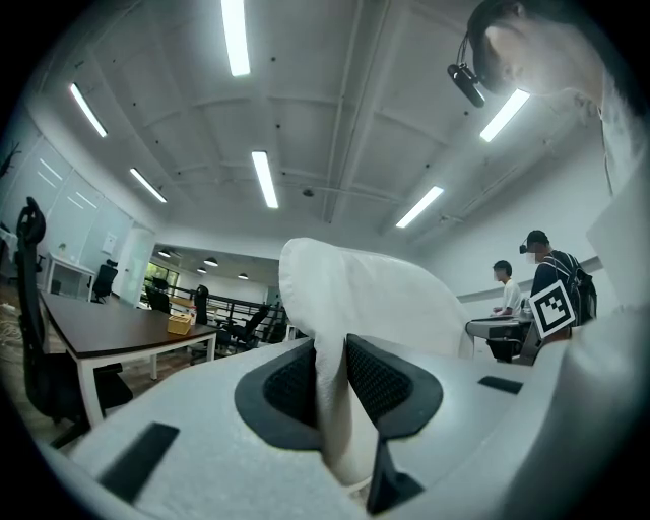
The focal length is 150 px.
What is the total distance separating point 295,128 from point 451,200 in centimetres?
325.2

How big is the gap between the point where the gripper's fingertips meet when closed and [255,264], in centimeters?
579.8

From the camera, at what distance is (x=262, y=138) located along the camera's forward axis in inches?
85.45

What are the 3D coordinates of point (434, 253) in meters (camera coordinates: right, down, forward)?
(2.756, -0.187, 3.600)

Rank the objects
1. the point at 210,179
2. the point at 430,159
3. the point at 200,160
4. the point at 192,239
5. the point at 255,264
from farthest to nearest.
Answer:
the point at 255,264, the point at 192,239, the point at 210,179, the point at 200,160, the point at 430,159

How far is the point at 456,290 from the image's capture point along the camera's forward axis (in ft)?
9.158

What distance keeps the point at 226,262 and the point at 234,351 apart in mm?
3863

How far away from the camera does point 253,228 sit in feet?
12.158

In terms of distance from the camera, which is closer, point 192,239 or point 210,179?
point 210,179

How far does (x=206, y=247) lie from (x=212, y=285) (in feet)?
7.548

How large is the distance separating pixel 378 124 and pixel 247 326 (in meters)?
3.931

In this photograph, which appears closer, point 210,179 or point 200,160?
point 200,160

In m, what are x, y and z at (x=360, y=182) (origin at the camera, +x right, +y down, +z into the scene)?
(0.600, -1.535, 2.797)

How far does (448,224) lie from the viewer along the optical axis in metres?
3.114

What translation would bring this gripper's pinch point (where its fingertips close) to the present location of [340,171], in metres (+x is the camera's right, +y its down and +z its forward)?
(0.200, -1.697, 2.480)

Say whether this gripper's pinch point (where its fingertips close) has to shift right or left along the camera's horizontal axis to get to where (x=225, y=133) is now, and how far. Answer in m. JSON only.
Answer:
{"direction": "left", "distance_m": 1.891}

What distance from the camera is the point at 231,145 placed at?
89.32 inches

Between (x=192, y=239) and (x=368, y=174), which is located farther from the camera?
(x=192, y=239)

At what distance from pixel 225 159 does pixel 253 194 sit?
3.509 feet

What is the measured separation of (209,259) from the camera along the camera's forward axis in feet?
14.952

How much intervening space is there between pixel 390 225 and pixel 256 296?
478.1 cm

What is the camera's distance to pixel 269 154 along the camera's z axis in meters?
2.379

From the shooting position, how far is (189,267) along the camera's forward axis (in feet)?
15.631

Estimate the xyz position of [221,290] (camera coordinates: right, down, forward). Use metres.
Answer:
(-3.920, 1.116, 4.904)

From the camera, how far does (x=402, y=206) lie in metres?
3.127

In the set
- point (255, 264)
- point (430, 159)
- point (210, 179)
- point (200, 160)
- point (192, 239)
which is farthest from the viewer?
point (255, 264)

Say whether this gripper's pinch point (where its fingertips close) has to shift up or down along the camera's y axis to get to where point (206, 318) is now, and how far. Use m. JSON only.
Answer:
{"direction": "down", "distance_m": 0.866}
